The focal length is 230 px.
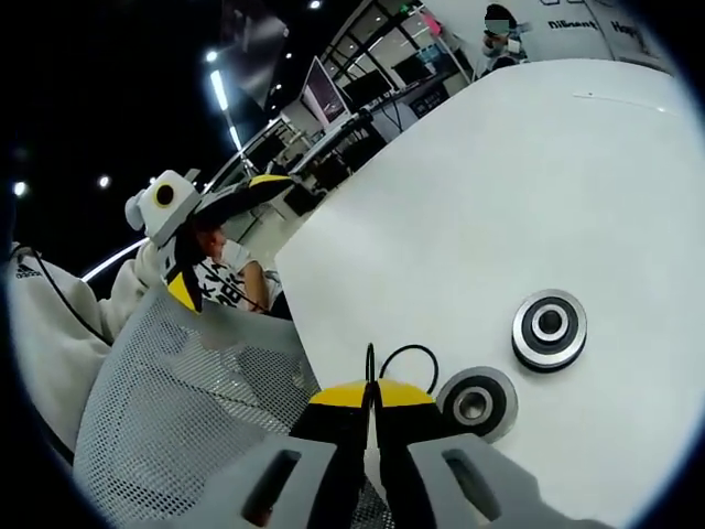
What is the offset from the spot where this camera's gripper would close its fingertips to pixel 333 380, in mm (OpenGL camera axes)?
(-28, -28, -50)

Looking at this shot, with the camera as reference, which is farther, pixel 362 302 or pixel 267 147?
pixel 267 147

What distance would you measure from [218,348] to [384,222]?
0.243m

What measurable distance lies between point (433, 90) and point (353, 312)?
2.290m

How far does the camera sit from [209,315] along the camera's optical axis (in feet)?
0.715

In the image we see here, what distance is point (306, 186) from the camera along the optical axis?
373.7cm

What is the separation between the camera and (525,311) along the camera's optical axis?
9.7 centimetres

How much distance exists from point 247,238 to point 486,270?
5.528m

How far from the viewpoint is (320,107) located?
0.716 metres

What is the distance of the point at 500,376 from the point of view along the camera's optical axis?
8.8cm

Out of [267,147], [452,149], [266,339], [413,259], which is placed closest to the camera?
[413,259]

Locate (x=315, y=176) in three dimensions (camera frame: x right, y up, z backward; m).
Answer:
(-0.779, 1.538, -3.560)

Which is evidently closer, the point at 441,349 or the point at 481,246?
the point at 441,349

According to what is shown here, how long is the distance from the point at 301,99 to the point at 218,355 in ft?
18.661

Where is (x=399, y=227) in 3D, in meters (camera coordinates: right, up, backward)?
(0.041, 0.049, -0.259)

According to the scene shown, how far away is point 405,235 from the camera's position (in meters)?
0.242

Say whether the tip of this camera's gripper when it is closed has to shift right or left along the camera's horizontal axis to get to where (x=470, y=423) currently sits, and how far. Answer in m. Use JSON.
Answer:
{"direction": "right", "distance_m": 0.044}

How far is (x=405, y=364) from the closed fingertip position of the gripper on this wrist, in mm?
32

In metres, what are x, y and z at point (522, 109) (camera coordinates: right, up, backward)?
(0.275, 0.278, -0.258)

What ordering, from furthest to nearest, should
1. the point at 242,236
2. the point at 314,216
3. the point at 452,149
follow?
the point at 242,236, the point at 314,216, the point at 452,149

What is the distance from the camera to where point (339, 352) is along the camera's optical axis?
0.193 metres

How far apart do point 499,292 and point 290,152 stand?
461.1 cm

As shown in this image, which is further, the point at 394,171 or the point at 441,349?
the point at 394,171

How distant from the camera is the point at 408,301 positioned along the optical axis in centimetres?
18.1

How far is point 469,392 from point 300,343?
0.704 ft

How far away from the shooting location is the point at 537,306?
9.4 cm

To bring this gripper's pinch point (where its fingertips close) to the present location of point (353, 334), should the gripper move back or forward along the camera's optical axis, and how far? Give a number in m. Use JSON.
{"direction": "forward", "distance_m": 0.072}
